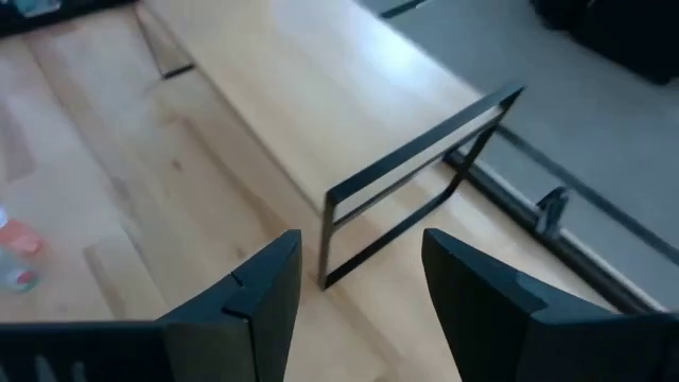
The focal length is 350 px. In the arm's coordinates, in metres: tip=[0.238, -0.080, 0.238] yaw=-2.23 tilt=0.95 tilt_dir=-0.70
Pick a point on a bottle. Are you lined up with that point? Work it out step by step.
Bottle: pixel (19, 239)
Spot straight below the gripper: (334, 358)
Gap right in the image ≈ -0.313 m
Gap up in the image ≈ 0.097 m
Image right, in the arm's axes = (cos(yaw), sin(yaw)) = (cos(-2.23), sin(-2.23)) = (-0.612, -0.790)
Image up, in the arm's axes = (-sin(yaw), cos(yaw)) = (0.790, -0.612)
Move = gap right · image right + gap up · image up = -0.313 · (-0.612, -0.790) + 0.097 · (0.790, -0.612) = (0.268, 0.188) m
Goal = tip + move = (0.238, -0.080) + (0.268, 0.188) = (0.506, 0.108) m
Length of the move = √(0.268² + 0.188²) = 0.327 m
Lined up (within 0.02 m)? 0.327 ≥ 0.02, so no
